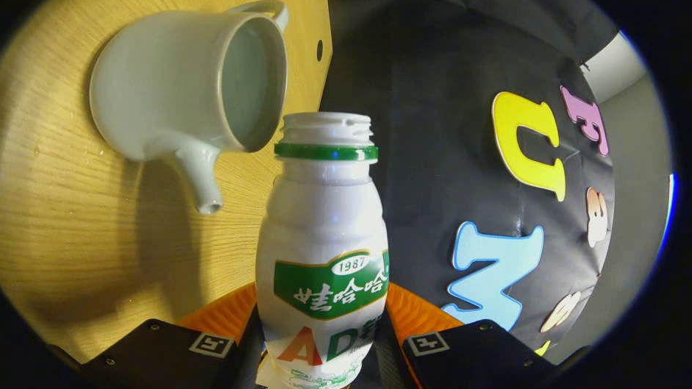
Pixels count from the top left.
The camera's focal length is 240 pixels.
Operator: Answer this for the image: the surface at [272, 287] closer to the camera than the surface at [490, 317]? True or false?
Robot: True.
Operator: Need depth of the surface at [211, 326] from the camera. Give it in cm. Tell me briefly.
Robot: Roughly 7.1 cm.
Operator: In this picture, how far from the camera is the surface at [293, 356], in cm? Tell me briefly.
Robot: Close to 8.0 cm.
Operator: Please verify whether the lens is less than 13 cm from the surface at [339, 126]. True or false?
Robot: True.
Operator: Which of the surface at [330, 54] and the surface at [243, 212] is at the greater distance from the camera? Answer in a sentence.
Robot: The surface at [330, 54] is further away.
